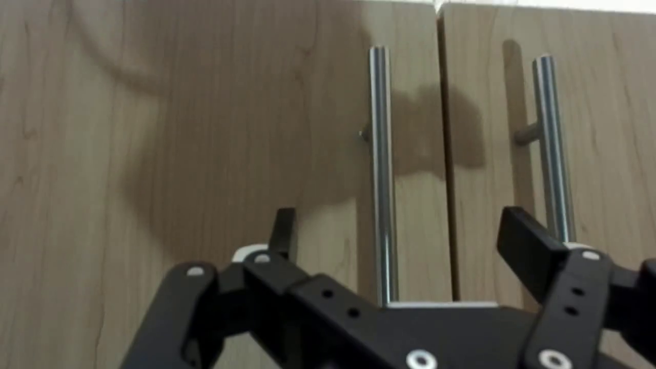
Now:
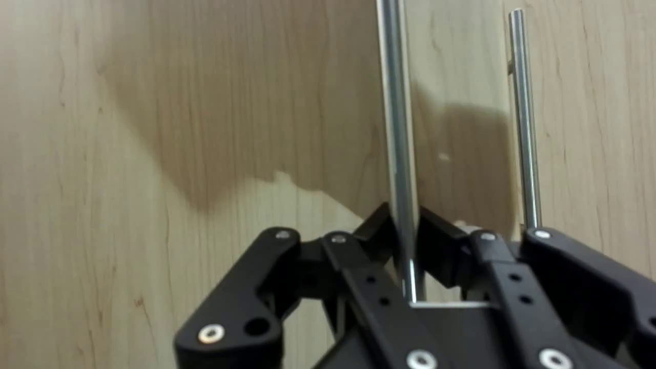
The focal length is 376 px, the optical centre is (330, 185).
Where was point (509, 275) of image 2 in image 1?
on the gripper
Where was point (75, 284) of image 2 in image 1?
out of view
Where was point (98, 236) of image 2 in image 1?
out of view
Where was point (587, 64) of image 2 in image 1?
[632, 136]
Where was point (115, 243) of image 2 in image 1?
out of view
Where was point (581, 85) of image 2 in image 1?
[626, 163]
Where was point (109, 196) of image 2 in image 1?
out of view
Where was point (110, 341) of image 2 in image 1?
out of view
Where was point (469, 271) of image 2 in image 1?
on the gripper
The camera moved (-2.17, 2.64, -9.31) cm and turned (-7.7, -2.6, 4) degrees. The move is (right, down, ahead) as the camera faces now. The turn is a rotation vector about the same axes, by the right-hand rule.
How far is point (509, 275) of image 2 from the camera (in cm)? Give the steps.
In image 1: it moves with the camera, so can't triangulate
Depth by eye ≈ 9.8 cm
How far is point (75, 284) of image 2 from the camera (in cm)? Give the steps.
In image 1: out of view, so can't triangulate
Depth by eye ≈ 29.2 cm
